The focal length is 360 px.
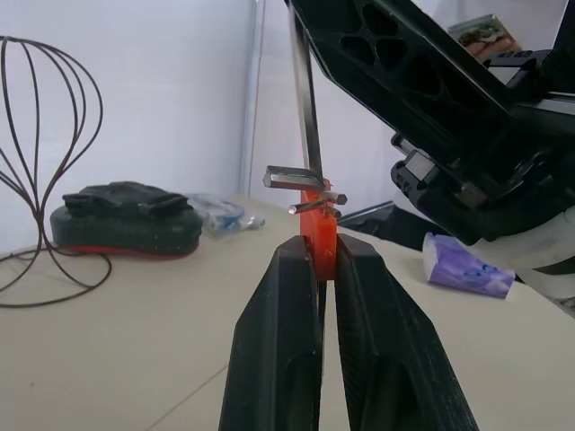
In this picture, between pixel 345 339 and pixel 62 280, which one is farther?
pixel 62 280

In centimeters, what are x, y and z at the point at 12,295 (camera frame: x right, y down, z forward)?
(-31.8, 9.3, 40.0)

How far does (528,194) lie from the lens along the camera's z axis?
0.11 metres

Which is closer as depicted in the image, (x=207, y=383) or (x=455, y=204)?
(x=455, y=204)

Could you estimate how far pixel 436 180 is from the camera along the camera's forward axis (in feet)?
0.36

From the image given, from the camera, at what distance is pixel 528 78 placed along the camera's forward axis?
9.9 centimetres

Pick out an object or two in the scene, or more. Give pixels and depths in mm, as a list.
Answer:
- holder (316,230): 87 mm
- loose hex key (307,117): 93 mm

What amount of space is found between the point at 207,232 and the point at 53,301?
28.1cm

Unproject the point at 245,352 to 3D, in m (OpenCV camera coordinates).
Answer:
(-0.007, 0.024, 0.061)

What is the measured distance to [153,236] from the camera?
0.51 meters

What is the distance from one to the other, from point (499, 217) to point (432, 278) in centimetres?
51.0

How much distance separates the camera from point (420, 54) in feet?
0.28

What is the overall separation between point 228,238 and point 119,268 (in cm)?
19.6

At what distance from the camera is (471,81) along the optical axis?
0.09 metres

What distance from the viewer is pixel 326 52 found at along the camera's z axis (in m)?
0.09

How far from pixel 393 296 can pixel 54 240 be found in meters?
0.58

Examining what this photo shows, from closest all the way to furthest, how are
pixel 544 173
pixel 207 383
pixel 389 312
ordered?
pixel 389 312, pixel 544 173, pixel 207 383

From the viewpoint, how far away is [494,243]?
4.82 inches
